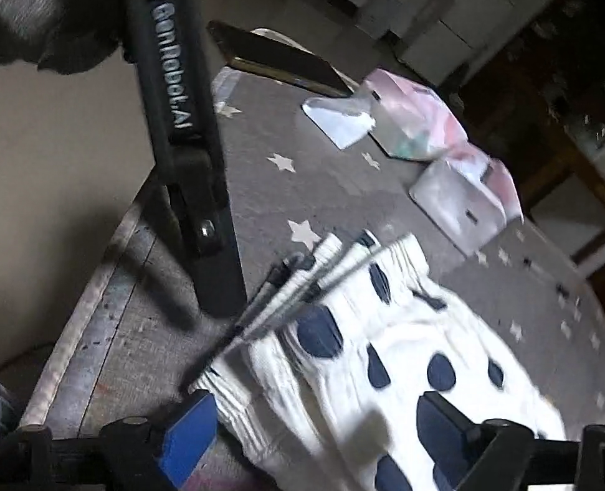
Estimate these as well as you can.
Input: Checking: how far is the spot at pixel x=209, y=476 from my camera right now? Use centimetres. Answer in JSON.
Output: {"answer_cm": 15.3}
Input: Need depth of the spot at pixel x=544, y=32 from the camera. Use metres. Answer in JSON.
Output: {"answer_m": 3.902}
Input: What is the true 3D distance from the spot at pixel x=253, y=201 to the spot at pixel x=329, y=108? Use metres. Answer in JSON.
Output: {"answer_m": 0.173}
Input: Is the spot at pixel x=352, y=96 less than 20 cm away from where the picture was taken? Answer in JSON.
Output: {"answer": false}
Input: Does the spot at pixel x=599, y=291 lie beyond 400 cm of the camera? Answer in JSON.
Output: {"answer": false}
